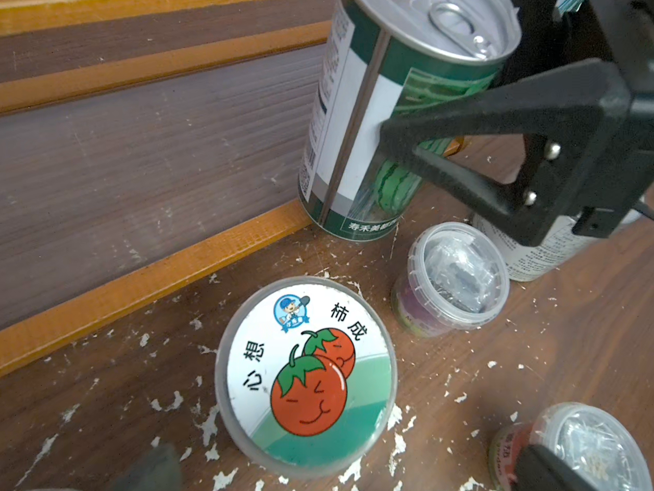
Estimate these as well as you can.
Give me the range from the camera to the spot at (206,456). about 0.204 metres
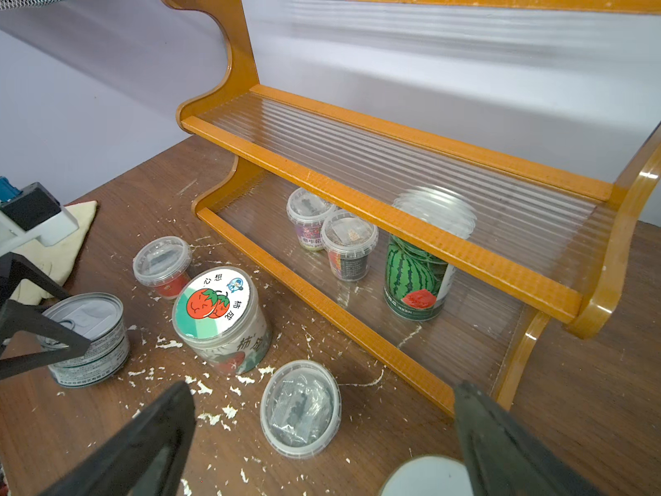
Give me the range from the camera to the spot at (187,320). about 0.267 metres
